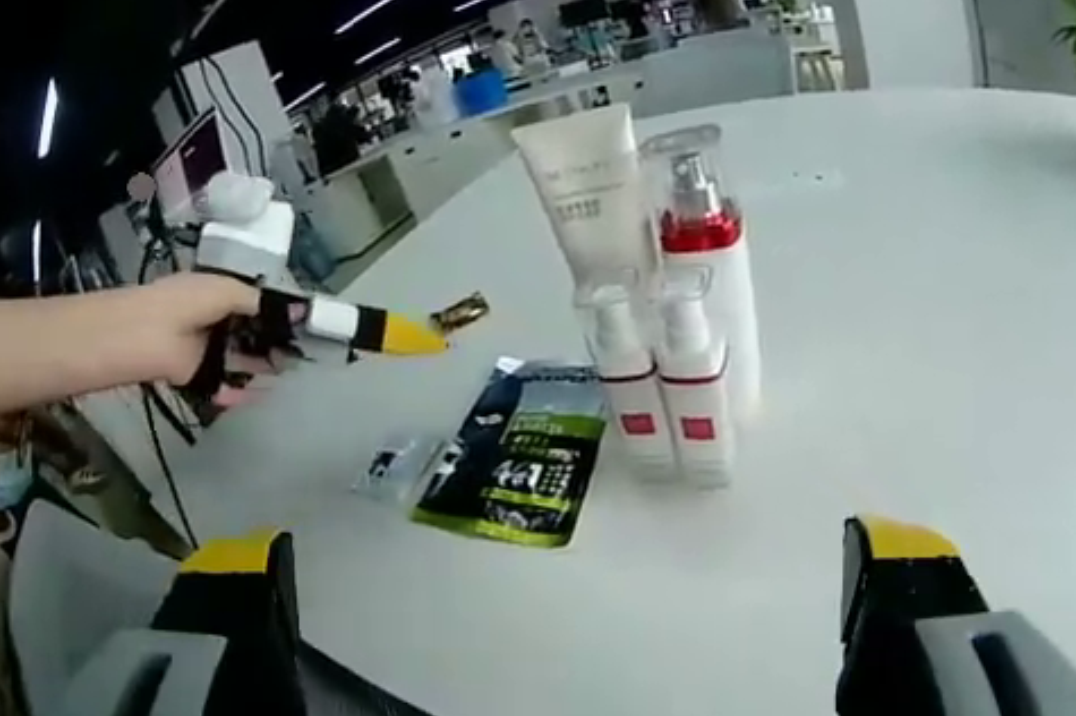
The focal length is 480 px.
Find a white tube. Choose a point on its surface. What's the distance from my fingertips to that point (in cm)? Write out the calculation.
Where the fingertips would meet: pixel (607, 514), depth ≈ 12.8 cm
White tube: pixel (578, 157), depth ≈ 21.8 cm
Ahead = object depth − fingertip depth = 21.8 − 12.8 = 9.0 cm
Right of the fingertips ≈ -0.6 cm
Down from the fingertips ≈ -13.2 cm
Straight-line distance = √(ahead² + right² + down²) = √(9.0² + (-0.6)² + (-13.2)²) = 16.0 cm
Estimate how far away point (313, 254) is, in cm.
343.9
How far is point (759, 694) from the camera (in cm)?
13.8
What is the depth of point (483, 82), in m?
2.655
